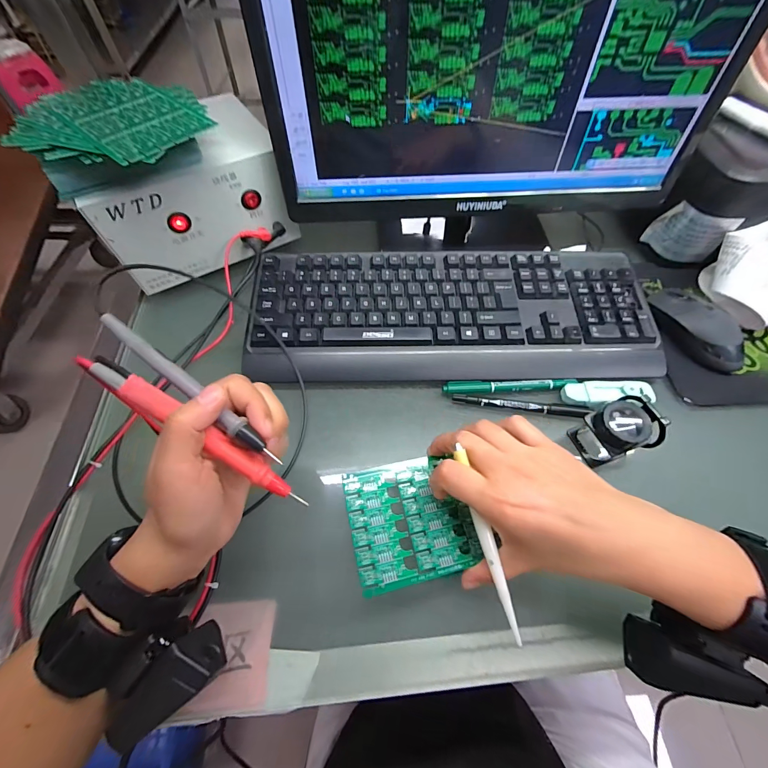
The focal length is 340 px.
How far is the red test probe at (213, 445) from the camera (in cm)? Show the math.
Edges: (80, 356), (305, 506)
Physical span: about 16.0 cm
Apparent span = sqrt((305 - 80)^2 + (506 - 356)^2) = 270 px
Depth = focal length * physical span / apparent span = 340 * 16.0 / 270 = 20.1 cm
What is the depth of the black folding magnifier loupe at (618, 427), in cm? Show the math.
Edges: (578, 455), (666, 419)
Physical span: about 8.4 cm
Apparent span = sqrt((666 - 578)^2 + (455 - 419)^2) = 95 px
Depth = focal length * physical span / apparent span = 340 * 8.4 / 95 = 30.1 cm
